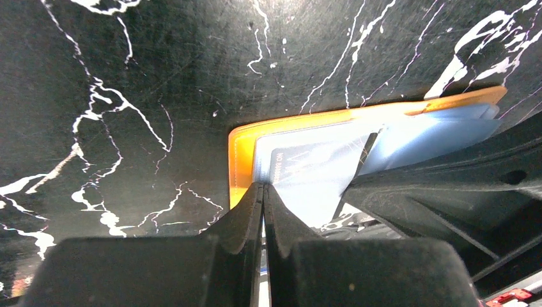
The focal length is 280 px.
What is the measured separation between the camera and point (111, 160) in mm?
110

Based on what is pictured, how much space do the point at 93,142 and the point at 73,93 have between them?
0.073 ft

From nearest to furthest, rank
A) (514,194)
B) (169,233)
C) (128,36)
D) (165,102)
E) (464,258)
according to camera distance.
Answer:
(128,36)
(165,102)
(514,194)
(464,258)
(169,233)

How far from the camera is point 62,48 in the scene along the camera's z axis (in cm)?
7.2

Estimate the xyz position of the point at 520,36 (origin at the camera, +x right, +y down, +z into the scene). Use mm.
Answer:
(116, -55, 125)

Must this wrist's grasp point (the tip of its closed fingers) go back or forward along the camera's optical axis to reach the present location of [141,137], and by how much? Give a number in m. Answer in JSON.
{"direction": "back", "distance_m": 0.044}

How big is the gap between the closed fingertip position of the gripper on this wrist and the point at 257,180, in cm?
0.9

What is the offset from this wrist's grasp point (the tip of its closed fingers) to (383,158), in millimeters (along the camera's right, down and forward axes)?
(70, -17, 9)

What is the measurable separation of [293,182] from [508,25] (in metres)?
0.118

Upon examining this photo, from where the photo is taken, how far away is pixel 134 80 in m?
0.086

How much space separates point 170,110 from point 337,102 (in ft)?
0.234

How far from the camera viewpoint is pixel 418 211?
154 millimetres

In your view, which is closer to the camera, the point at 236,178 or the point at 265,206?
the point at 265,206

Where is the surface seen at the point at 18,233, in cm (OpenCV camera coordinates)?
(-11.8, 3.7, 13.0)

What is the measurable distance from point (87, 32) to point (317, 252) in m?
0.078

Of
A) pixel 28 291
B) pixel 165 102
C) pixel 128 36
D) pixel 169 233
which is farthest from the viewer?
pixel 169 233

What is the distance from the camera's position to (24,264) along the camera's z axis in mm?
154

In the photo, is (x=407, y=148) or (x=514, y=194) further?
(x=407, y=148)

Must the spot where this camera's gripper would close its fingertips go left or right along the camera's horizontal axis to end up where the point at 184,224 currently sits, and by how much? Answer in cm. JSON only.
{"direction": "left", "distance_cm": 4.9}

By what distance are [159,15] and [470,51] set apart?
0.430 ft

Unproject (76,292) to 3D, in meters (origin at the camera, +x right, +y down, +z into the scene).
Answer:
(-0.020, 0.015, 0.029)

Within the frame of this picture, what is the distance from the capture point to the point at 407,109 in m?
0.139

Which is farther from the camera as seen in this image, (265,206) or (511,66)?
(511,66)

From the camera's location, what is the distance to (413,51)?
112 mm

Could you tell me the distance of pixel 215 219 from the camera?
0.181 meters

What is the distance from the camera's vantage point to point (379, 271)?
3.1 centimetres
